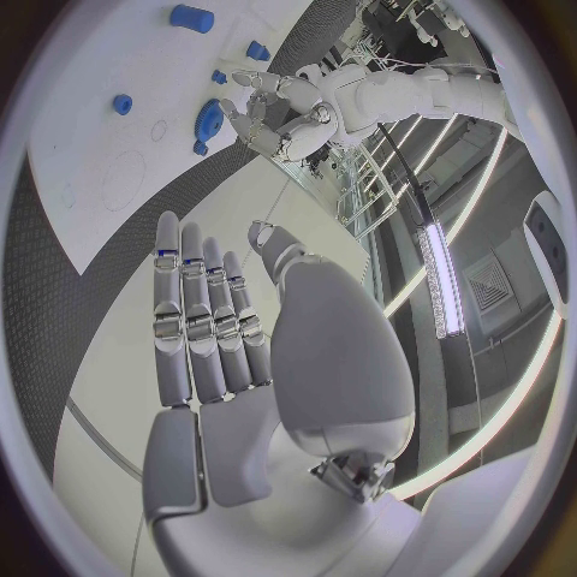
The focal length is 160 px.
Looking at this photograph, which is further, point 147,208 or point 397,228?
point 397,228

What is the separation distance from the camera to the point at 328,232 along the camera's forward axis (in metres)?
1.108

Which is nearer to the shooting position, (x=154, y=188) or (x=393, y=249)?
(x=154, y=188)

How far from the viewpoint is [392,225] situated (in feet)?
6.838

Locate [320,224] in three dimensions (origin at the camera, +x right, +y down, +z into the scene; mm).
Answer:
(263, -357, 1087)

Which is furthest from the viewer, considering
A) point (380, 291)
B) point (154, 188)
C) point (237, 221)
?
point (380, 291)

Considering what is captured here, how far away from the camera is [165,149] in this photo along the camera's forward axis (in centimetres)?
15.7

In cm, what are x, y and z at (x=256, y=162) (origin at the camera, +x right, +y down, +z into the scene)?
(-17.3, -65.8, 94.0)

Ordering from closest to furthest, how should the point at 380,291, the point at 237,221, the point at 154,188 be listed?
the point at 154,188, the point at 237,221, the point at 380,291

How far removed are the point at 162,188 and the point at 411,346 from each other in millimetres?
2186

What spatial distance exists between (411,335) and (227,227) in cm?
204.5

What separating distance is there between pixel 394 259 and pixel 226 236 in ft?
6.955

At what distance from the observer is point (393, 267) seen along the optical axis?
1.879 meters

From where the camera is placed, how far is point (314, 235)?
107.9 cm

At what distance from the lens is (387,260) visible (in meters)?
1.978

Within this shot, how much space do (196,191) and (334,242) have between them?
0.984 m

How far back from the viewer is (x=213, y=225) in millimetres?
861

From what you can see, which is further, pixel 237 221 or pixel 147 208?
pixel 237 221

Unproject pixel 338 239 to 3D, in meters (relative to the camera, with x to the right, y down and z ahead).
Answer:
(0.408, -0.281, 1.132)

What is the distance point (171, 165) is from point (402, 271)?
233.5 centimetres

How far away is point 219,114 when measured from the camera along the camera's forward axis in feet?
0.621

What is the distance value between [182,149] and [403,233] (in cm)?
258.6

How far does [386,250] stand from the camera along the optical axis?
204.2 cm
